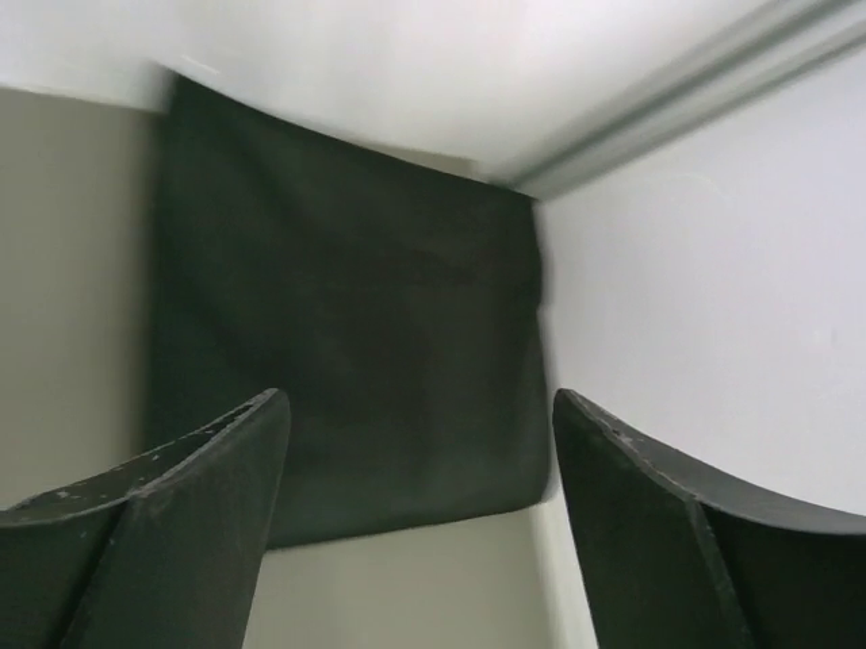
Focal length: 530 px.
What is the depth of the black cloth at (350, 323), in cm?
27.9
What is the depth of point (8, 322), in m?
0.204
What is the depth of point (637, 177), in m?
0.336
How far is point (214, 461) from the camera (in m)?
0.096
